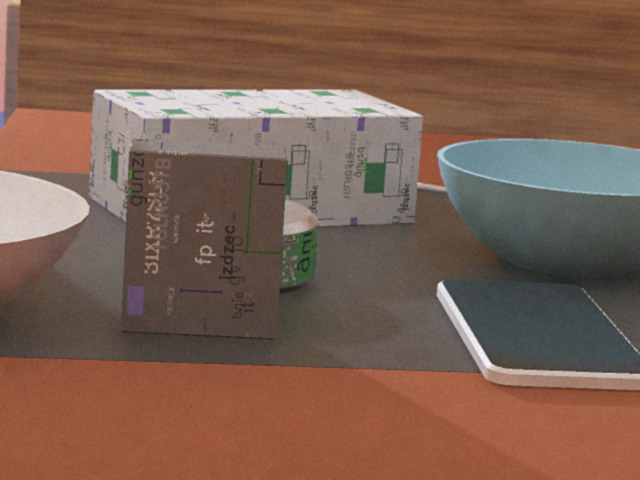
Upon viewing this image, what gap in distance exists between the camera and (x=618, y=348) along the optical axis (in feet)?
2.801

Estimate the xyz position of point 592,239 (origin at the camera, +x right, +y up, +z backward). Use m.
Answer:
(0.139, 0.000, -0.974)

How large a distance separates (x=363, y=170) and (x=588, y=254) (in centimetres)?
16.4

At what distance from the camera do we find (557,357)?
83.3 centimetres

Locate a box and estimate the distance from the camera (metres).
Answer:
(318, 131), 1.075 metres

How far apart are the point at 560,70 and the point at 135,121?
1.845 ft

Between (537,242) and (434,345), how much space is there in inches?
5.43

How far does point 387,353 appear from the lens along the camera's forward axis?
0.851 metres

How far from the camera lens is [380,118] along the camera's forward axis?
108.9cm

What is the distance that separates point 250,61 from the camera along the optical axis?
1.511 metres

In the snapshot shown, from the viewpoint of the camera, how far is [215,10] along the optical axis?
4.923ft

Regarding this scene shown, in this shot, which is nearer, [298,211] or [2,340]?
[2,340]

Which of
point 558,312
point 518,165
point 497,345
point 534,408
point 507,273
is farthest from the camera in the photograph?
point 518,165

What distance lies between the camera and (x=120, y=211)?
3.521 ft

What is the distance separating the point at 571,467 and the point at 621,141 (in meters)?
0.845

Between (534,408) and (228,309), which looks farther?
(228,309)

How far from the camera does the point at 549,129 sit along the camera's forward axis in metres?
1.531

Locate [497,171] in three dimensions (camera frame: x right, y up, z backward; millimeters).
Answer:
(101, 39, -1090)
